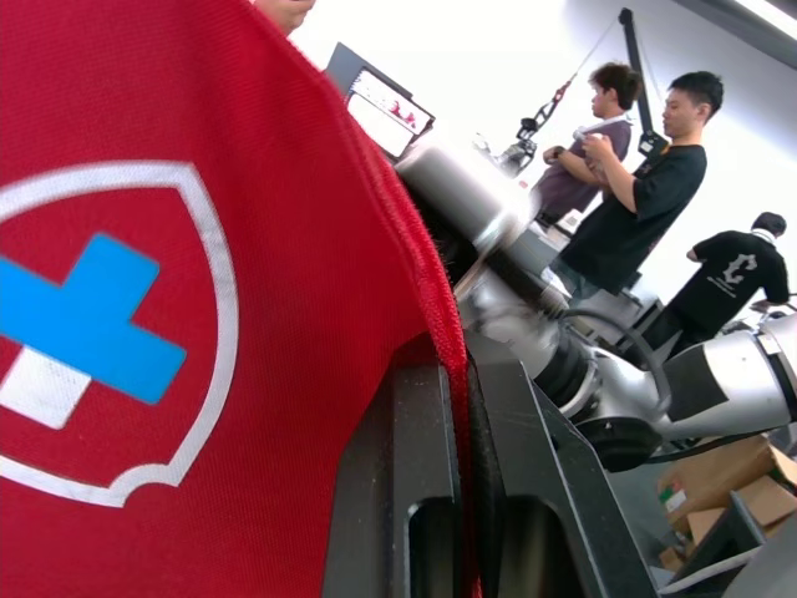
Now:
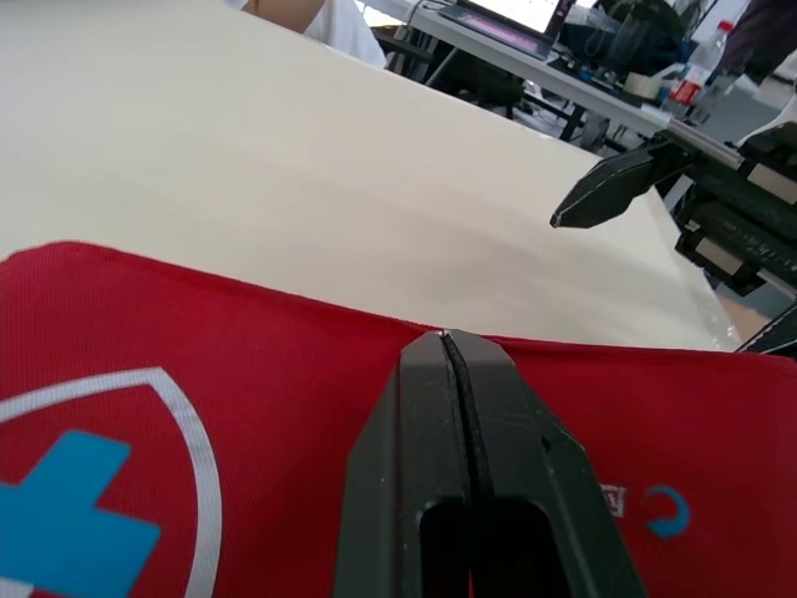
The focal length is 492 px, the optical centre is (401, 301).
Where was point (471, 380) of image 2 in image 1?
on the gripper
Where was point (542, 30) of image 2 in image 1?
[397, 155]
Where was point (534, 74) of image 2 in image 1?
hidden
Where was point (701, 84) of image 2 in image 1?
hidden
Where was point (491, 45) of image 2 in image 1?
hidden
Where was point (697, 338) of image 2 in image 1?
hidden
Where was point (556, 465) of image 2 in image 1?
on the gripper
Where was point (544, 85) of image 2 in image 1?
hidden
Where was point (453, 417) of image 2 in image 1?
on the gripper
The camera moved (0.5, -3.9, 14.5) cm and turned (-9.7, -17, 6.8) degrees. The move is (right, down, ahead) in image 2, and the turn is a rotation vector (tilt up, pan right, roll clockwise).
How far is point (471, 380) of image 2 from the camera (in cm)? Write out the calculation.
Same point in image 1: it moves with the camera, so can't triangulate
Depth by eye ≈ 7.2 cm
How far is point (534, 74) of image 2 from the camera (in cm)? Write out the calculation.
Same point in image 1: hidden, so can't triangulate
Depth by eye ≈ 117.0 cm
